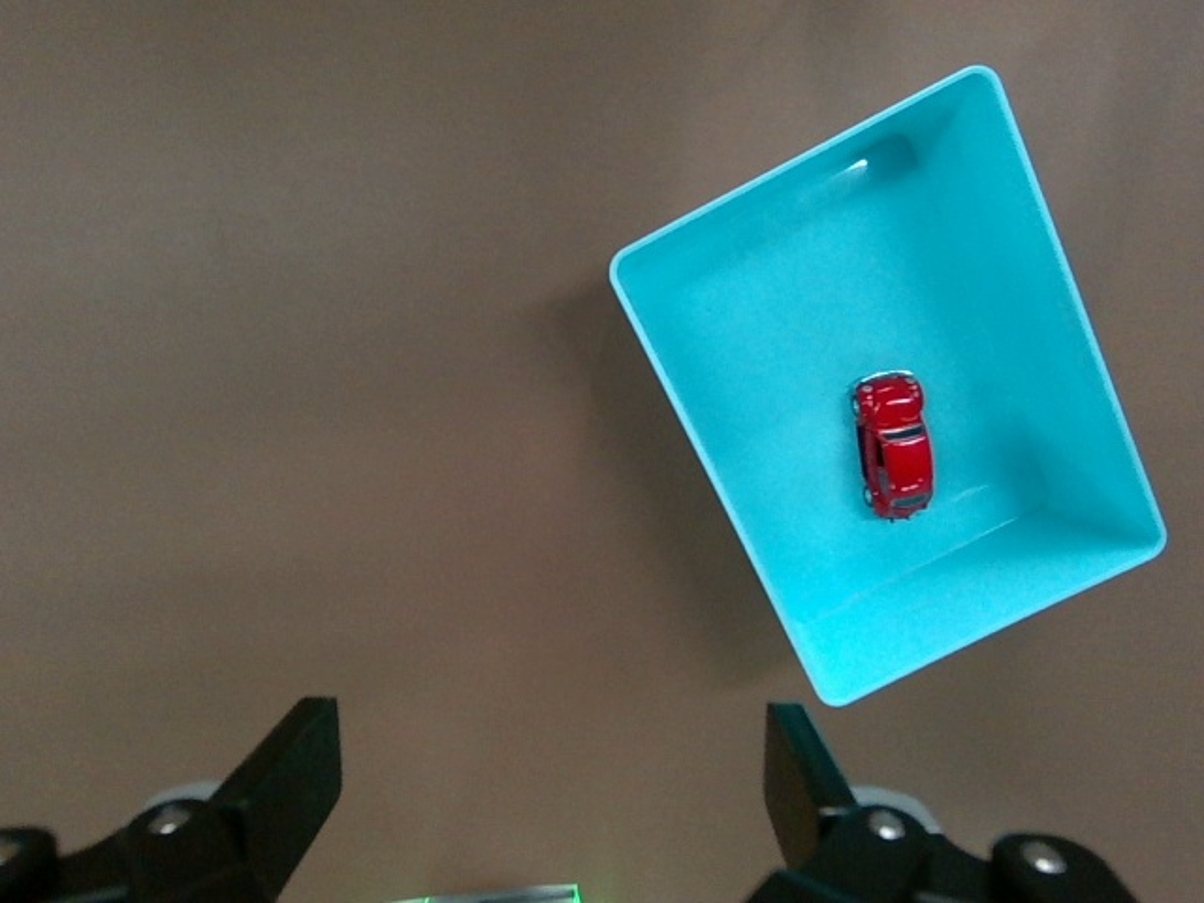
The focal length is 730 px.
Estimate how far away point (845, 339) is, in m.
0.522
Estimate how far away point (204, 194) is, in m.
0.491
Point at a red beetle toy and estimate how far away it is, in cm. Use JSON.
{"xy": [892, 444], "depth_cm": 50.3}
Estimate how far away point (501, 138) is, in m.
0.489
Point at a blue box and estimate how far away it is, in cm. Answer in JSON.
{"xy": [715, 414], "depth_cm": 53.0}
